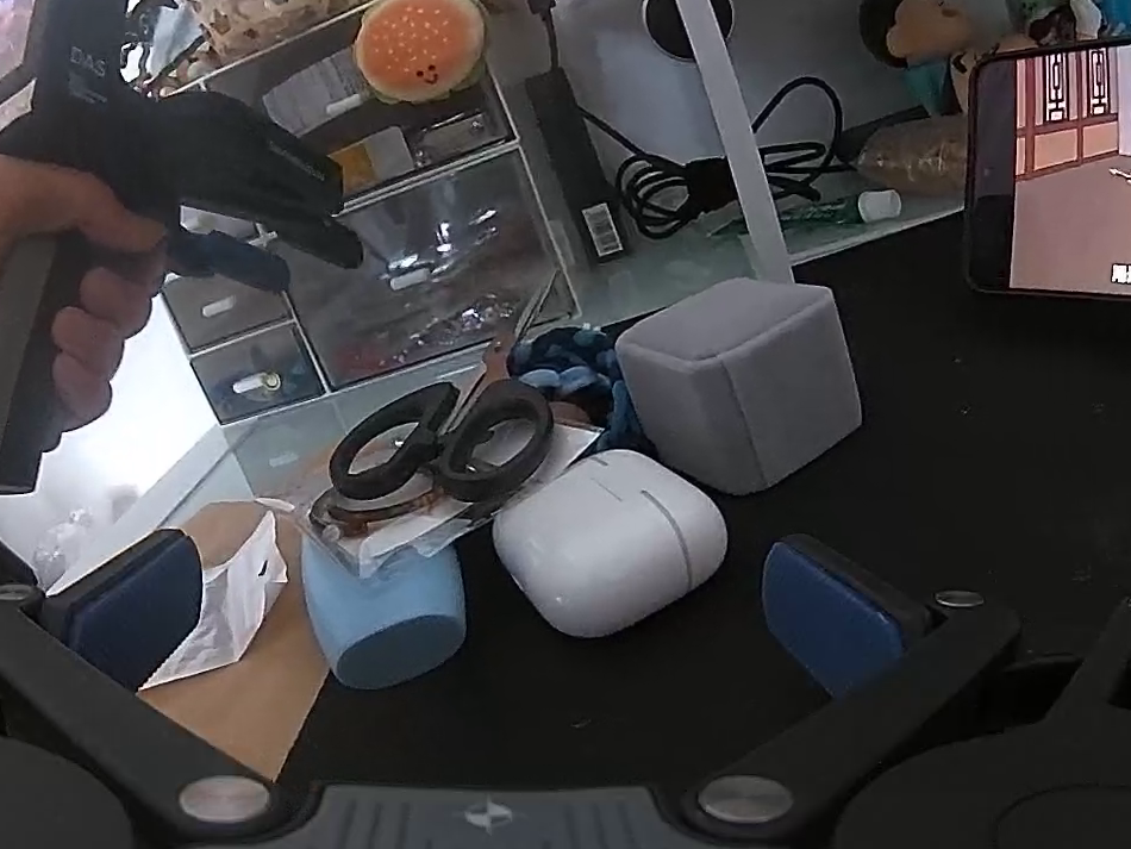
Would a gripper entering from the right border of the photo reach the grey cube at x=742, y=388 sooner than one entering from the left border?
yes
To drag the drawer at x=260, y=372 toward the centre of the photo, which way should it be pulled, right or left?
right
